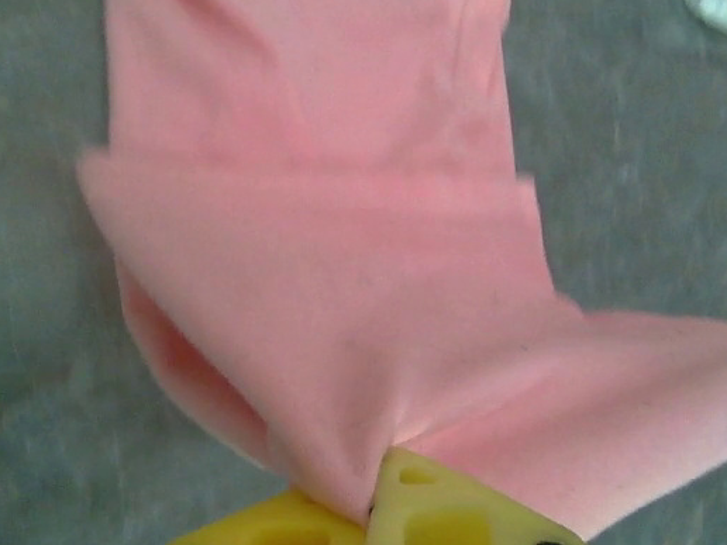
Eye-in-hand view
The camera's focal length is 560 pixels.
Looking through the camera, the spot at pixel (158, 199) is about 0.205 m away.
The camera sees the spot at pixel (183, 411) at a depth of 0.212 m.
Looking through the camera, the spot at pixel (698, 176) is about 0.444 m away.
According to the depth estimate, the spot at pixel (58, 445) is 0.190 m from the camera.
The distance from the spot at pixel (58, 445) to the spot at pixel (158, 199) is 0.094 m.
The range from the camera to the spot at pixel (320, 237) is 0.235 m.
